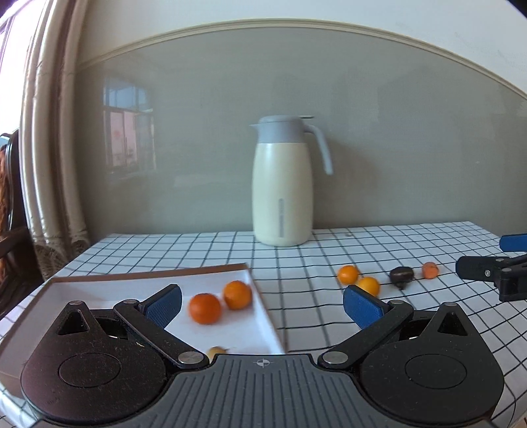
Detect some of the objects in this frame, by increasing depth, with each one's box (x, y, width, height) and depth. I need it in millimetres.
white box: [0, 264, 285, 133]; 279 mm
orange fruit: [188, 293, 34, 31]; 280 mm
orange fruit: [223, 281, 29, 29]; 306 mm
orange fruit: [356, 277, 24, 20]; 316 mm
dark purple fruit: [389, 266, 26, 24]; 335 mm
orange fruit: [422, 262, 17, 17]; 347 mm
orange fruit: [337, 265, 22, 20]; 360 mm
white thermos jug: [251, 115, 82, 131]; 481 mm

